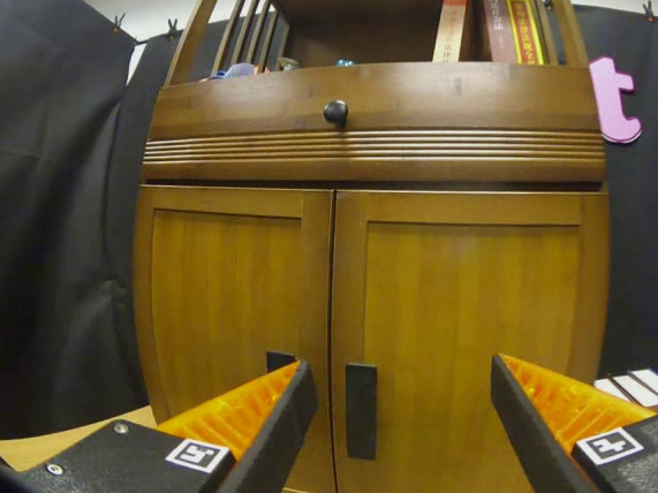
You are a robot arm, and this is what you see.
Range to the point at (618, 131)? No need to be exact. Estimated at 706 millimeters.
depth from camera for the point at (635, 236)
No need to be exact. It's 699 millimeters away.
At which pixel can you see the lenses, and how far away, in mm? I can't spot any lenses.
